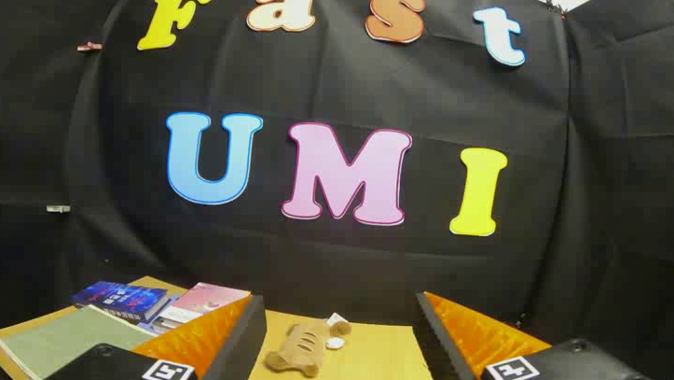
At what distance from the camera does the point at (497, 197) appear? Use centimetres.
85.7
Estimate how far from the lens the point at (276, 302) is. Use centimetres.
92.5
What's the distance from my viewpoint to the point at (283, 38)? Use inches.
34.0
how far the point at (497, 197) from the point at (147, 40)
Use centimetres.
142.7
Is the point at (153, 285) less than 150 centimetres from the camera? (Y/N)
Y.
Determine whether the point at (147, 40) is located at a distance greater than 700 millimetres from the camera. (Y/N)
Y.
